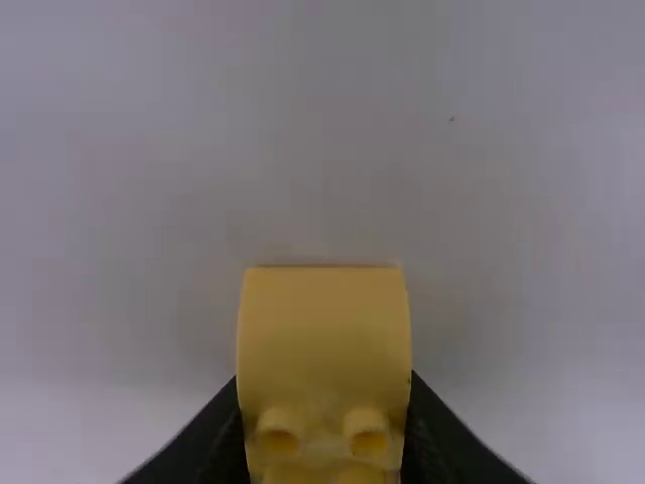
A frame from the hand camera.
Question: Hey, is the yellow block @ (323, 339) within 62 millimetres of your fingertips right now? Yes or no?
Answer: Yes

